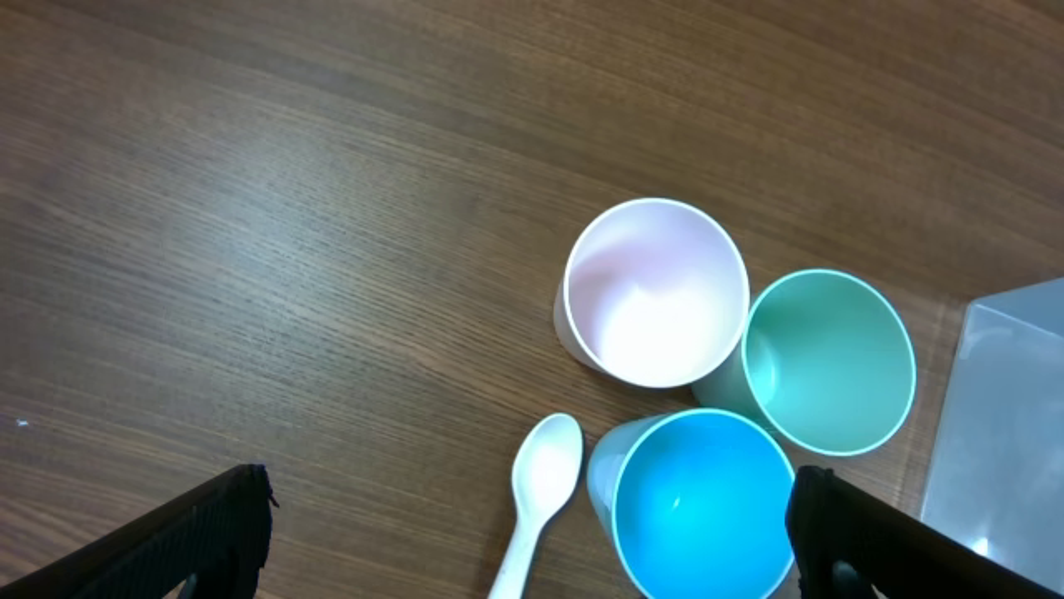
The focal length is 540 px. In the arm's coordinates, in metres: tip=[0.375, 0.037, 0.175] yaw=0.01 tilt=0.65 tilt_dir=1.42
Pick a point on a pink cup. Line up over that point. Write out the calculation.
Pink cup: pixel (652, 301)
Spot straight below the gripper: (486, 432)
Error right in the picture ≈ 0.087 m
Error up in the picture ≈ 0.068 m
Picture right, in the arm's axes = (cos(yaw), sin(yaw)) = (cos(0.01), sin(0.01)) = (1.000, 0.010)
Picture up, in the arm's axes = (-sin(yaw), cos(yaw)) = (-0.010, 1.000)
Move = error right · picture right + error up · picture up = 0.087 · (1.000, 0.010) + 0.068 · (-0.010, 1.000) = (0.086, 0.069) m
New position = tip + move = (0.375, 0.037) + (0.086, 0.069) = (0.461, 0.106) m
Distance to move = √(0.086² + 0.069²) = 0.110 m
Already lined up (within 0.02 m)? 0.110 ≥ 0.02, so no
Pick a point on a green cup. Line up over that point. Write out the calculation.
Green cup: pixel (815, 376)
Spot straight below the gripper: (486, 432)
Error right in the picture ≈ 0.161 m
Error up in the picture ≈ 0.028 m
Picture right, in the arm's axes = (cos(yaw), sin(yaw)) = (cos(0.01), sin(0.01)) = (1.000, 0.010)
Picture up, in the arm's axes = (-sin(yaw), cos(yaw)) = (-0.010, 1.000)
Move = error right · picture right + error up · picture up = 0.161 · (1.000, 0.010) + 0.028 · (-0.010, 1.000) = (0.161, 0.030) m
New position = tip + move = (0.375, 0.037) + (0.161, 0.030) = (0.536, 0.067) m
Distance to move = √(0.161² + 0.030²) = 0.164 m
Already lined up (within 0.02 m)? 0.164 ≥ 0.02, so no
